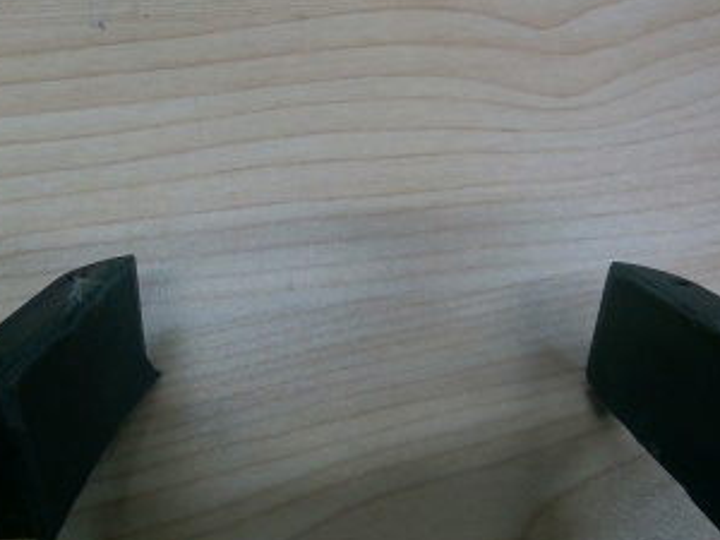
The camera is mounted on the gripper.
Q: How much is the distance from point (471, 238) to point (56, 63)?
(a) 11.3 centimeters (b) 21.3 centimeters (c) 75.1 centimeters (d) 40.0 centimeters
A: (a)
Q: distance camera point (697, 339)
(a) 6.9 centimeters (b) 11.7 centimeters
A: (a)
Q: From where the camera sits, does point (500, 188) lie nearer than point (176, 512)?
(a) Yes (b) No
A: (b)
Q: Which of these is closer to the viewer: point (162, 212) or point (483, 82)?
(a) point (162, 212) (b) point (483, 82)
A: (a)
